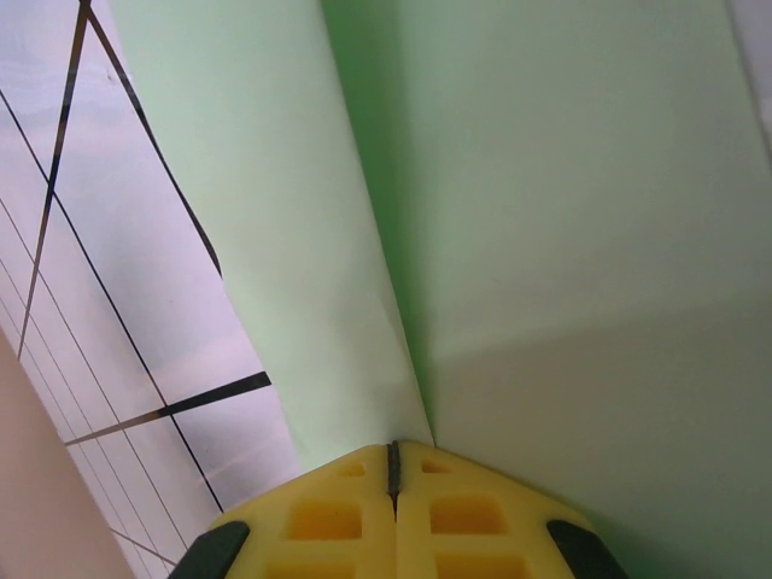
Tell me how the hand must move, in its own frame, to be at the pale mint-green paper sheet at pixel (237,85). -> Left: 1.1 in, up: 2.7 in, forward: 1.0 in.
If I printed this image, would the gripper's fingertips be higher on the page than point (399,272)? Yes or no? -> No.
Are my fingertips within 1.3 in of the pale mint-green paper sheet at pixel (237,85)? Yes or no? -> No.
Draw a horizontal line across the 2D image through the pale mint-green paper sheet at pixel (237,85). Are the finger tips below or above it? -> Below.
